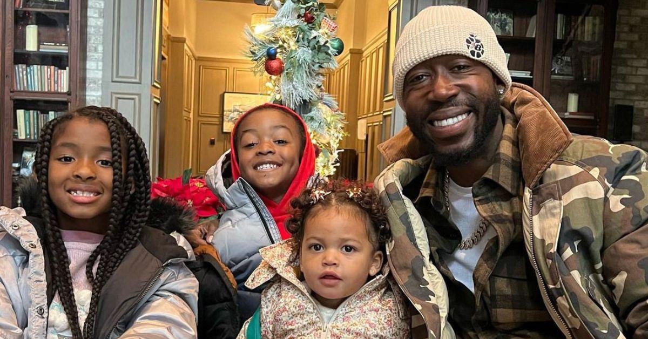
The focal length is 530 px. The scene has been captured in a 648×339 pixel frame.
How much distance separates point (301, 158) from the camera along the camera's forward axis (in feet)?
6.88

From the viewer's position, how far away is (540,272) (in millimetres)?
1289

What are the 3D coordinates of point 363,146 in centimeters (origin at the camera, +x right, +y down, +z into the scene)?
(55, -33, 745)

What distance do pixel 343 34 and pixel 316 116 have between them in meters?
6.05

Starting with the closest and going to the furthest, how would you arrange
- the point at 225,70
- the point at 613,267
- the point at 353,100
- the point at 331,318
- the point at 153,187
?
1. the point at 613,267
2. the point at 331,318
3. the point at 153,187
4. the point at 353,100
5. the point at 225,70

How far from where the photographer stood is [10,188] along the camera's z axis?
14.2 feet

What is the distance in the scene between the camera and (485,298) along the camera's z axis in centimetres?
146

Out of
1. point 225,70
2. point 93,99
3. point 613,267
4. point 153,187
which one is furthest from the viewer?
point 225,70

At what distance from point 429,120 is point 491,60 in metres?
0.25

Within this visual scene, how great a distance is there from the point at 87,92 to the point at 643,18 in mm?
5207

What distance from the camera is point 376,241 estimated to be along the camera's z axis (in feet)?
5.07

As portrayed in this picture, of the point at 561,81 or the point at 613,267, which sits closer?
the point at 613,267

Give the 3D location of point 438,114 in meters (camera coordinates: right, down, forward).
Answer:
(0.34, -0.16, 1.55)

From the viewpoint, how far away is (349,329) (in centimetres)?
146

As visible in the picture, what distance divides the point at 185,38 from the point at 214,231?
22.6 feet

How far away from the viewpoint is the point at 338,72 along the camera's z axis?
30.0 ft

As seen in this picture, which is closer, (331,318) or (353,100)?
(331,318)

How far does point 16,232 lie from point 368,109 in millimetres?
5835

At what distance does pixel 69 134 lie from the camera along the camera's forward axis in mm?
1456

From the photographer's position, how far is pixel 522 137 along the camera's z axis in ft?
4.75

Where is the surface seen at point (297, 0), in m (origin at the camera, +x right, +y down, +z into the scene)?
(-0.16, -1.00, 3.15)

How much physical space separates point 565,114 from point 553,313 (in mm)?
3855
